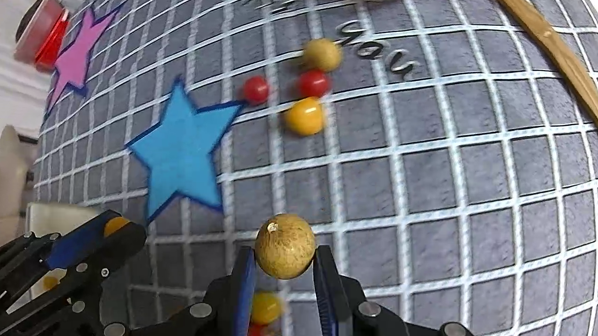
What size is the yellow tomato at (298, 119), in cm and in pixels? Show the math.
Real size ~ 2.6 cm
Endpoints: (284, 123), (324, 112)
Size in the image = sqrt((324 - 284)**2 + (123 - 112)**2) = 41 px
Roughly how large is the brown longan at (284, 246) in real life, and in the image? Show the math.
Real size ~ 2.7 cm
Endpoints: (274, 277), (296, 215)
Size in the image = sqrt((296 - 274)**2 + (277 - 215)**2) = 66 px
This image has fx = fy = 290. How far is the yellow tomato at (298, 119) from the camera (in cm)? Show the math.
Distance = focal length * real size / size in the image = 290 * 2.6 / 41 = 18.4 cm
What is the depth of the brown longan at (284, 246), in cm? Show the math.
Distance = focal length * real size / size in the image = 290 * 2.7 / 66 = 11.9 cm
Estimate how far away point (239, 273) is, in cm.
9.7
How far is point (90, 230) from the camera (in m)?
0.148
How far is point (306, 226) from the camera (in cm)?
11.7
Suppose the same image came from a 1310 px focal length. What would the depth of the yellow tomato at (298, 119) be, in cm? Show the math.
Distance = focal length * real size / size in the image = 1310 * 2.6 / 41 = 83.1 cm
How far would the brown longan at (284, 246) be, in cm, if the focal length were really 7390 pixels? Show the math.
Distance = focal length * real size / size in the image = 7390 * 2.7 / 66 = 302.3 cm
